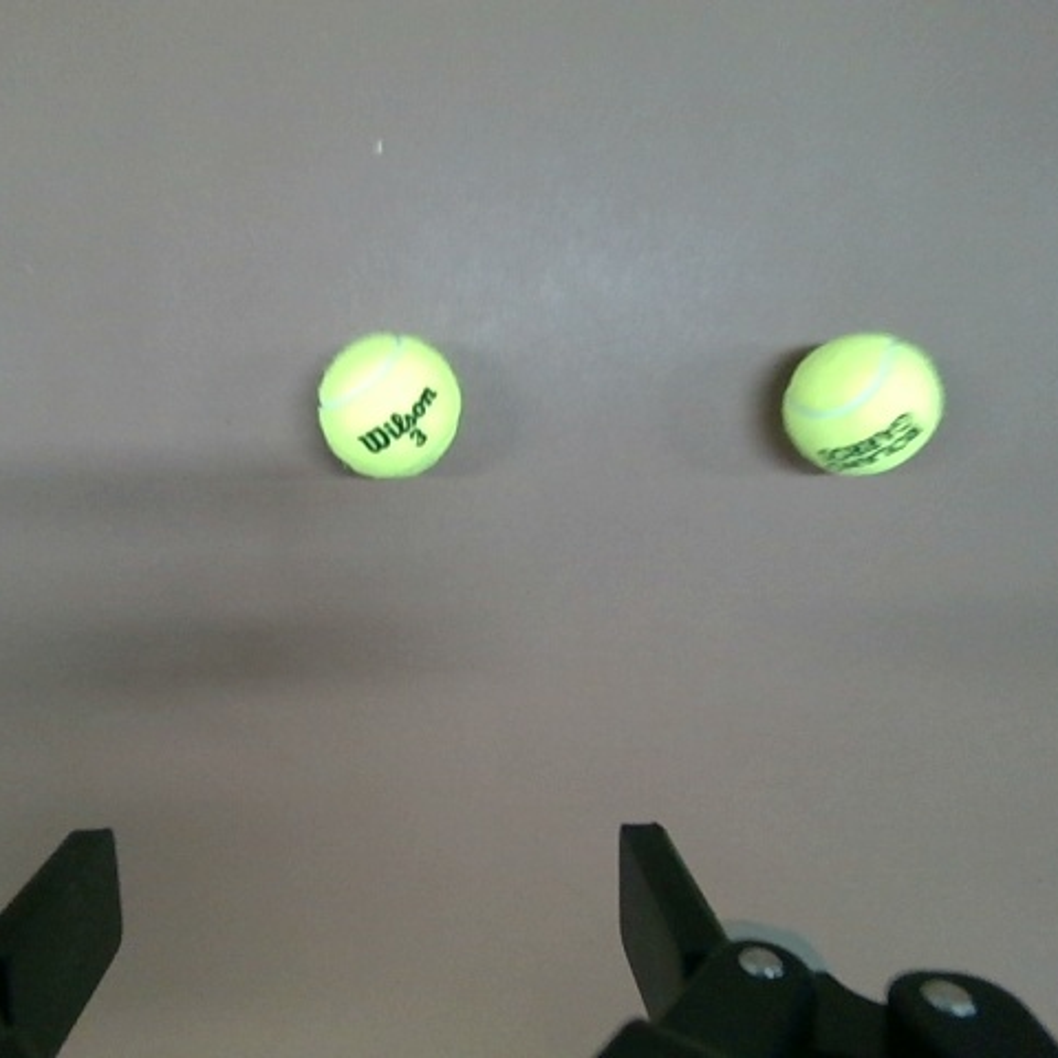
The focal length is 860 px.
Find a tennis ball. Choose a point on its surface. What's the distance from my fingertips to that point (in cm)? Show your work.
Where the fingertips would meet: pixel (369, 843), depth ≈ 16.4 cm
Tennis ball: pixel (865, 397), depth ≈ 39.5 cm
Forward = object depth − fingertip depth = 39.5 − 16.4 = 23.1 cm
Right of the fingertips ≈ 21.5 cm
Down from the fingertips ≈ -12.2 cm
Straight-line distance = √(forward² + right² + down²) = √(23.1² + 21.5² + (-12.2)²) = 33.8 cm
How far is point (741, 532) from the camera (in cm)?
45.5
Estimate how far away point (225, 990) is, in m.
0.497
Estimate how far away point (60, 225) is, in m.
0.414
